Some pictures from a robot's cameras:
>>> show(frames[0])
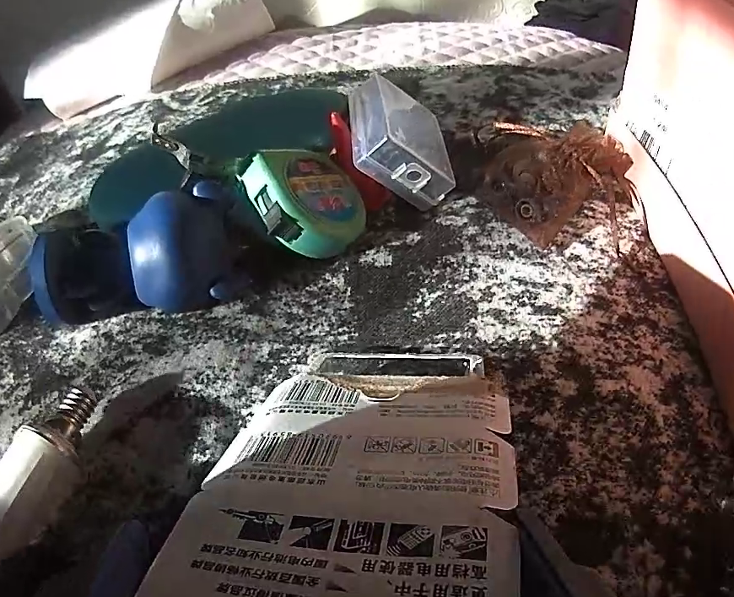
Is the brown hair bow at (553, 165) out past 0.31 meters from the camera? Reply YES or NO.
NO

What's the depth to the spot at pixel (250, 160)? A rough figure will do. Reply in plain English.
The picture puts the spot at pixel (250, 160) at a depth of 0.23 meters.

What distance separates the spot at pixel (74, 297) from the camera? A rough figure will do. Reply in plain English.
The distance between the lens and the spot at pixel (74, 297) is 0.22 meters.

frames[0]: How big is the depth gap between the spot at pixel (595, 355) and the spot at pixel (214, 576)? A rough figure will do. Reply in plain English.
The additional distance from the camera to the spot at pixel (595, 355), beyond the spot at pixel (214, 576), is 0.10 meters.

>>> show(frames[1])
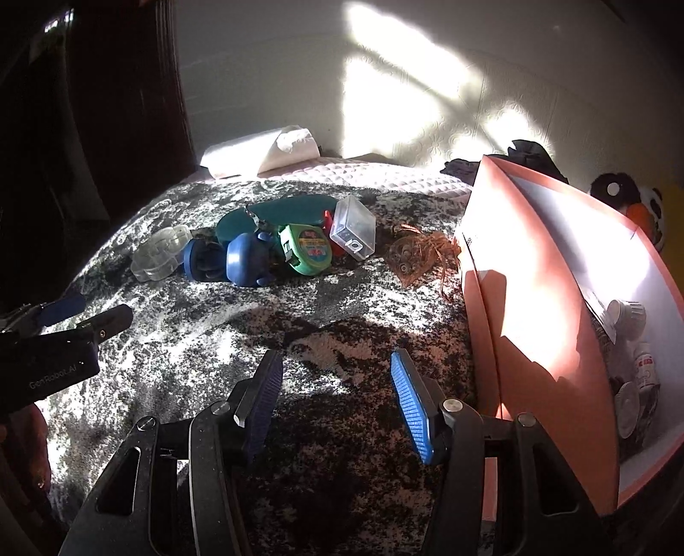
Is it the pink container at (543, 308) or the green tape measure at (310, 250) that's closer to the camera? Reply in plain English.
Of the pink container at (543, 308) and the green tape measure at (310, 250), the shallower in depth is the pink container.

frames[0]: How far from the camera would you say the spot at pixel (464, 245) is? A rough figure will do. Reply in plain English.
Along the camera's viewing axis, the spot at pixel (464, 245) is 0.24 meters out.

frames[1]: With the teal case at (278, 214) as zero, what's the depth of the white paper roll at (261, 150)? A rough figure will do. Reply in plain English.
Compared with the teal case at (278, 214), the white paper roll at (261, 150) is farther from the lens by 0.13 meters.

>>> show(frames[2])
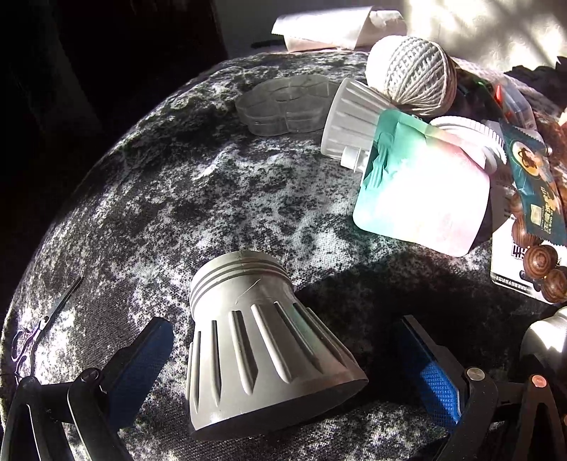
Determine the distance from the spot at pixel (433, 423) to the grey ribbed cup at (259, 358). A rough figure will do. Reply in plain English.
The direct distance between the spot at pixel (433, 423) and the grey ribbed cup at (259, 358) works out to 0.09 meters.

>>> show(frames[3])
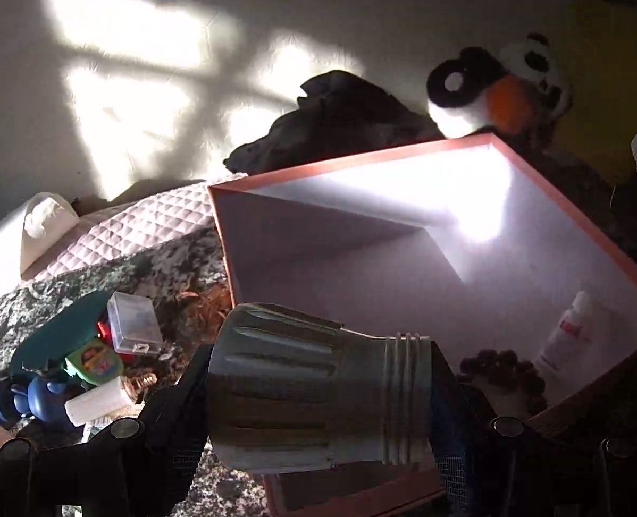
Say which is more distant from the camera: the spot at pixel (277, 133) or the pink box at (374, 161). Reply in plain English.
Between the spot at pixel (277, 133) and the pink box at (374, 161), the one lying at greater depth is the spot at pixel (277, 133).

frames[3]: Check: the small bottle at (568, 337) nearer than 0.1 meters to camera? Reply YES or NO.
NO

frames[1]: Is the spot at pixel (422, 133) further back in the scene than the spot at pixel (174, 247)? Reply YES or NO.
YES

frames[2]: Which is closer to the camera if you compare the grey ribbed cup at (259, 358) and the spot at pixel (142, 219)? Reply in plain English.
Comparing the grey ribbed cup at (259, 358) with the spot at pixel (142, 219), the nearer to the camera is the grey ribbed cup at (259, 358).

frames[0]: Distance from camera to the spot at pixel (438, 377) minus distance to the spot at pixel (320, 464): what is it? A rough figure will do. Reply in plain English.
The depth of the spot at pixel (438, 377) exceeds that of the spot at pixel (320, 464) by 0.04 meters.

